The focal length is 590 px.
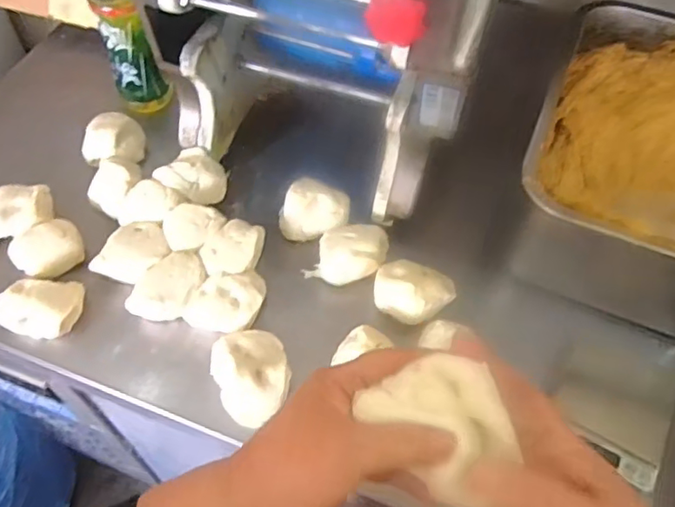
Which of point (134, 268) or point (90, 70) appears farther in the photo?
point (90, 70)

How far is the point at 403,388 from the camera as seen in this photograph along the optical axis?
29.6 centimetres

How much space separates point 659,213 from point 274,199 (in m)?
0.409

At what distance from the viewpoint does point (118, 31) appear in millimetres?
695

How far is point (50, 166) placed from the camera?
2.579 ft

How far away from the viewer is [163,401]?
2.005ft

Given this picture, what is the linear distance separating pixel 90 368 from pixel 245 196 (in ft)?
0.868

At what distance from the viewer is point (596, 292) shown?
2.042 feet

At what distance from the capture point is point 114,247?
2.028ft

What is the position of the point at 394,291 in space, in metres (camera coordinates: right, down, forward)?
(0.058, 0.039, 0.604)

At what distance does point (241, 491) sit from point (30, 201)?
1.650 feet

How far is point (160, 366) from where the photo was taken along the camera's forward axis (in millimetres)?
612

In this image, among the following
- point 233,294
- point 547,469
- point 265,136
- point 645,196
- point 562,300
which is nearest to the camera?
point 547,469

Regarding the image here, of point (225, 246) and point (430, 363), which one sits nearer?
point (430, 363)

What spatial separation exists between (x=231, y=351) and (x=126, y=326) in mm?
136

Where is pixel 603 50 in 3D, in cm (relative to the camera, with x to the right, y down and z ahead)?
(30.1, -23.0, 67.4)

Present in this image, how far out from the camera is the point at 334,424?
0.291m

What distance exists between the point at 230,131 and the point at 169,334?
0.257 meters

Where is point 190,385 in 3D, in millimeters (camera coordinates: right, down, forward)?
(-152, 137, 605)

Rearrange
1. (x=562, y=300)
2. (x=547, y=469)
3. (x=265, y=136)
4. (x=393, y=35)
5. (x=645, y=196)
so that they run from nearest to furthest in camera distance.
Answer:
(x=547, y=469) → (x=393, y=35) → (x=645, y=196) → (x=562, y=300) → (x=265, y=136)

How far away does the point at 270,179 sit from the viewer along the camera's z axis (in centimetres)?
74.0

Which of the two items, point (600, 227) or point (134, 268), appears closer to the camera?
point (600, 227)

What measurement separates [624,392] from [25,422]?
99.3 cm
